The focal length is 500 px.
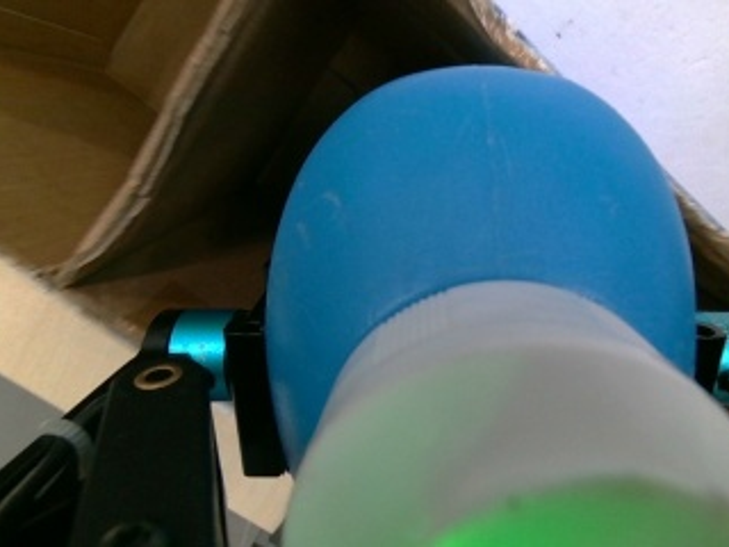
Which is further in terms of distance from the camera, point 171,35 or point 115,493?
point 171,35

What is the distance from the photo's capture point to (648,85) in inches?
9.33

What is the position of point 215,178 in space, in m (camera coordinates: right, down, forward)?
(-0.049, -0.032, 0.171)

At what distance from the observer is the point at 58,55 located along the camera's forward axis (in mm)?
221

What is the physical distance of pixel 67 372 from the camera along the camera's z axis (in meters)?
0.333

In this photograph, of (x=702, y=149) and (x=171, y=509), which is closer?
(x=171, y=509)

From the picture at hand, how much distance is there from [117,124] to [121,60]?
0.064 meters

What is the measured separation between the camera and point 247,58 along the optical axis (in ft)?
0.381

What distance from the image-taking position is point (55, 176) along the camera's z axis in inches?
5.70

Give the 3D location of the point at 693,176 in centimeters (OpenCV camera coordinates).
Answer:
(17.5, -5.2, 24.7)

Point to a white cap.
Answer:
(529, 445)

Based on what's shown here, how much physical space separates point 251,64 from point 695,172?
9.34 inches

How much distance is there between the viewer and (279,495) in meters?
0.344

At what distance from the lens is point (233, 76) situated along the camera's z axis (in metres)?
0.115

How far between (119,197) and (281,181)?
166 millimetres

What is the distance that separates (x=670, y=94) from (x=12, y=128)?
0.902 ft

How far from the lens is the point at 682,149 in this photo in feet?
0.800

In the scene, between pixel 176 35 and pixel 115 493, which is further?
pixel 176 35
